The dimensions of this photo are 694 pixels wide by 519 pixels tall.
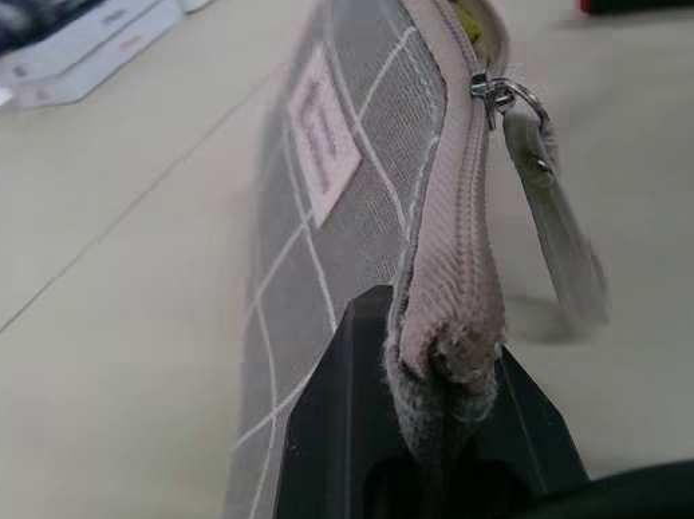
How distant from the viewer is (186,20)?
56.2 cm

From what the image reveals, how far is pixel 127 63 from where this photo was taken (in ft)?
1.700

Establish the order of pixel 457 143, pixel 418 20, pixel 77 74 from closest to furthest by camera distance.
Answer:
pixel 457 143 < pixel 418 20 < pixel 77 74

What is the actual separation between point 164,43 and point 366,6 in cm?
44.9

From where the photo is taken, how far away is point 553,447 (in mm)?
61

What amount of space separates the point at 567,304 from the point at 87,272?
0.226 meters

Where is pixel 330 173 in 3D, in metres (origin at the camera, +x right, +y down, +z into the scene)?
(-0.005, -0.024, 0.144)

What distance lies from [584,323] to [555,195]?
41mm

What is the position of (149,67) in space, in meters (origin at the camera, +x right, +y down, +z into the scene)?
(-0.184, -0.179, 0.492)

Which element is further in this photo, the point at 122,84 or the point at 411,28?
the point at 122,84

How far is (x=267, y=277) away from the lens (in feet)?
0.628

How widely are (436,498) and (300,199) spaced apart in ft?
0.381

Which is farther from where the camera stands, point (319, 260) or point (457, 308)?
point (319, 260)

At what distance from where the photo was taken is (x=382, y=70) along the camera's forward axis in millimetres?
129

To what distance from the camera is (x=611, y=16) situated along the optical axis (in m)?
0.275

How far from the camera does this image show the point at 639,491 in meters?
0.049

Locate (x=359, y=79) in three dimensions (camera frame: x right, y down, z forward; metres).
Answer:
(0.003, -0.048, 0.139)

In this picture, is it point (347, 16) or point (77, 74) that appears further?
point (77, 74)

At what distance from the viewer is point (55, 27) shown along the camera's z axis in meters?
0.486

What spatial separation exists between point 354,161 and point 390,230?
26 mm

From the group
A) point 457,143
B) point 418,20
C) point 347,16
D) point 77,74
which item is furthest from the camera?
point 77,74

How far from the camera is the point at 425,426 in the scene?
6.0 cm

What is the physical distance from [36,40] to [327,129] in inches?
17.44
